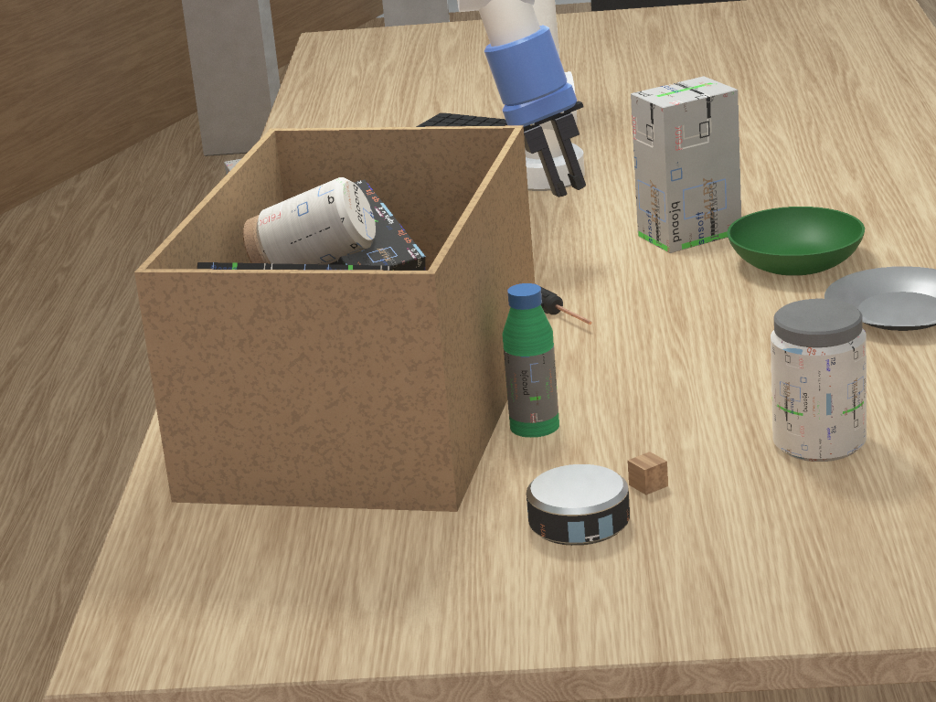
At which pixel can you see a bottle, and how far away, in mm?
[529,365], 1814 mm

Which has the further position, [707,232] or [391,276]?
[707,232]

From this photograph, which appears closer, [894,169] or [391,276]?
[391,276]

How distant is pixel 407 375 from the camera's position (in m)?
1.682

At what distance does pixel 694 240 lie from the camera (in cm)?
223.7

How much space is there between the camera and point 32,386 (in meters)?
4.093

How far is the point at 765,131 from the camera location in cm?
258.5

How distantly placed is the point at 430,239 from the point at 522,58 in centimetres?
21.9

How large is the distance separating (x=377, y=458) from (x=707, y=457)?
0.294 meters

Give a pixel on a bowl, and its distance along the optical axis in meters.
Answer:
(796, 239), 2.209 meters

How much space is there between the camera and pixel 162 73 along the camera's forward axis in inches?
220.05

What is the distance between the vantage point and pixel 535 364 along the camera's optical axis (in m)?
1.814

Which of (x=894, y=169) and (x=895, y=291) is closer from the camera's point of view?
(x=895, y=291)

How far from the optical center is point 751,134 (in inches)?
101.41

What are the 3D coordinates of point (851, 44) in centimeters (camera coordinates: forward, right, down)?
(290.8, 55.2, -44.2)

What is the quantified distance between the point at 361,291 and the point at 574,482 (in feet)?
0.783

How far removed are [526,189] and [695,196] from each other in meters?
0.293

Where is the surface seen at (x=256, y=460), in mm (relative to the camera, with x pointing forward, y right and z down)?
(1749, -183, 95)

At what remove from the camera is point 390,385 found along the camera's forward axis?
1.689 metres
